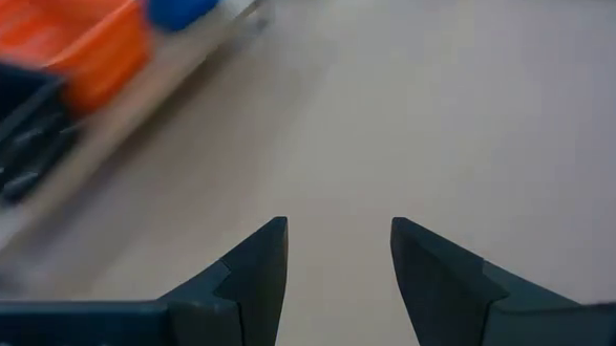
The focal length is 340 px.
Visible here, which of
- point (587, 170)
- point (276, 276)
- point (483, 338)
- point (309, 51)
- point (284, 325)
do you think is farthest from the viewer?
point (309, 51)

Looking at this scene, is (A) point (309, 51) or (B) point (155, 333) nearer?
(B) point (155, 333)

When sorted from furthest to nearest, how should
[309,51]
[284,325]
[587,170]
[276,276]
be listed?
[309,51] → [587,170] → [284,325] → [276,276]

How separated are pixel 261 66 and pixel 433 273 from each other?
0.409 m

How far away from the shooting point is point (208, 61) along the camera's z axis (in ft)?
1.491

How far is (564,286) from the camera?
261mm

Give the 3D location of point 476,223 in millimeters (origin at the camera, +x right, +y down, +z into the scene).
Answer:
(148, 45, 296)

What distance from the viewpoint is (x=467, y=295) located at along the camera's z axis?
63 mm

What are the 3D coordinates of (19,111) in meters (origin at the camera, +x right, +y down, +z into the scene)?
(-0.233, -0.050, 0.273)

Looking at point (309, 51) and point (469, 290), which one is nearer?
point (469, 290)

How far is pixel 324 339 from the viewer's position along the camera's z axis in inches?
9.69

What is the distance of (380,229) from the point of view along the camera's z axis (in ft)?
0.976

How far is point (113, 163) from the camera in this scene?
13.92 inches

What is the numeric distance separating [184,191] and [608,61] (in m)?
0.519

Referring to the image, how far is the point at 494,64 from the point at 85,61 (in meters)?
0.450

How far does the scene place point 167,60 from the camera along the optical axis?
38.2cm

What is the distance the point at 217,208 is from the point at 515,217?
26.9 cm

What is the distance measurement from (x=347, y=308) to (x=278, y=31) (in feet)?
1.283

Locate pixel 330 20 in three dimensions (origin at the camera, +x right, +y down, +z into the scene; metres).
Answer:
(0.033, -0.226, 0.500)

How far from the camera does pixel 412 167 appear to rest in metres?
0.335

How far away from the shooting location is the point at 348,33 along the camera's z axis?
0.479 meters

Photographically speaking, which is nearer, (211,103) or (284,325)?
(284,325)
